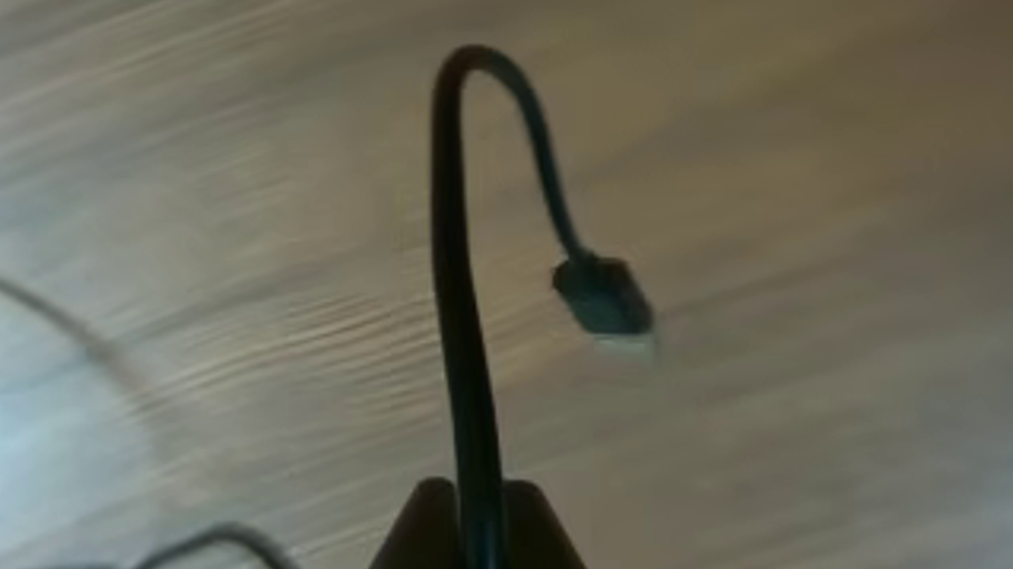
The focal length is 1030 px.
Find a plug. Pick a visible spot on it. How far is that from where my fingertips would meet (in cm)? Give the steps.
Where the fingertips would meet: at (479, 528), depth ~ 9.5 cm
Plug: at (595, 281), depth ~ 30.8 cm
Ahead = object depth - fingertip depth = 30.8 - 9.5 = 21.3 cm
Right of the fingertips ~ 3.4 cm
Down from the fingertips ~ 0.4 cm
Total distance = sqrt(ahead**2 + right**2 + down**2) = sqrt(21.3**2 + 3.4**2 + 0.4**2) = 21.6 cm
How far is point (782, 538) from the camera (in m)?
0.300
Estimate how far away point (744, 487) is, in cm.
30.1
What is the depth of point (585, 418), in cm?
30.5
